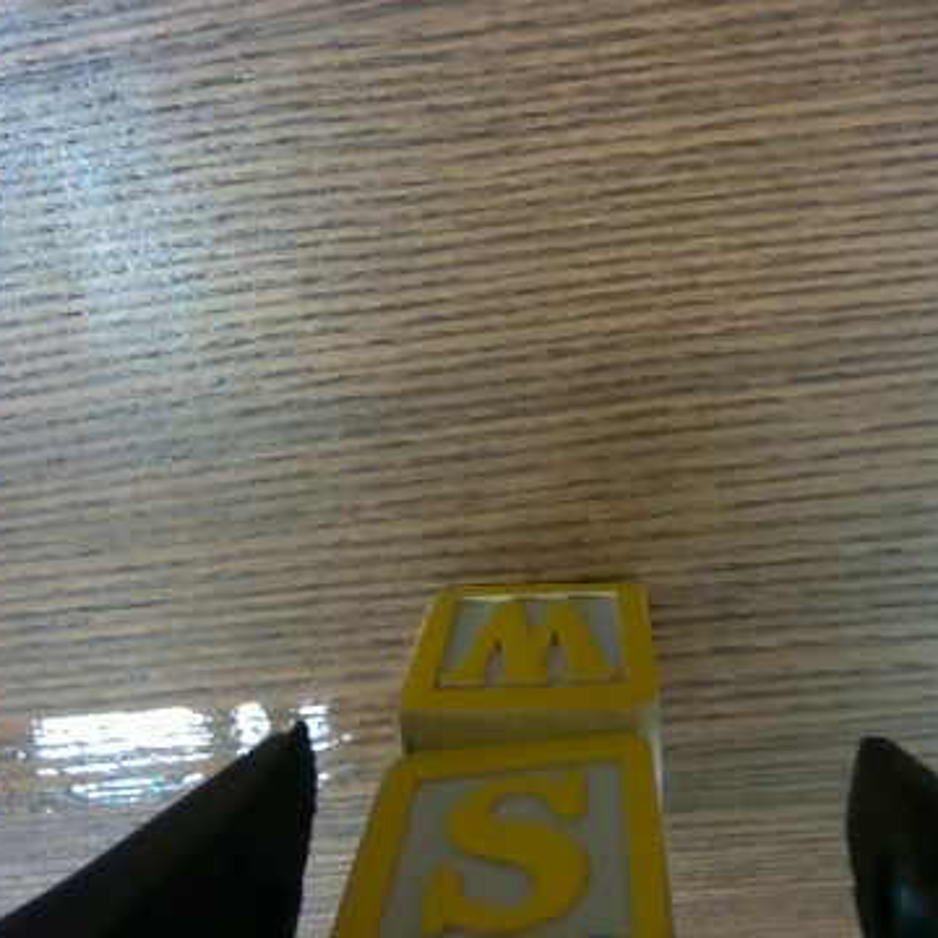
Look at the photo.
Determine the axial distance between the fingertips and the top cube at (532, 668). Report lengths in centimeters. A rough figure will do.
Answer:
1 centimeter
